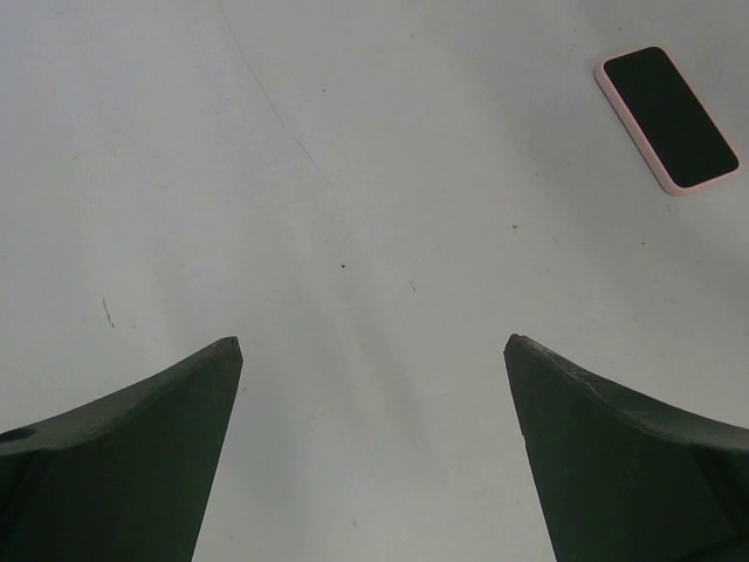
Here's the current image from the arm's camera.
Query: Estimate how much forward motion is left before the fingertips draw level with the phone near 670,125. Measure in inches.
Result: 11.8 in
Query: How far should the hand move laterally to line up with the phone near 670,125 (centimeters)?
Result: right by 27.4 cm
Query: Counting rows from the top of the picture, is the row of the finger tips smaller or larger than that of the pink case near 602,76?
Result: larger
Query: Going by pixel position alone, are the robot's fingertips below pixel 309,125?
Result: yep
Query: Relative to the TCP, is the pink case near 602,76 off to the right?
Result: yep
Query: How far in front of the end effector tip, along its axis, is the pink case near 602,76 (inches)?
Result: 13.8 in
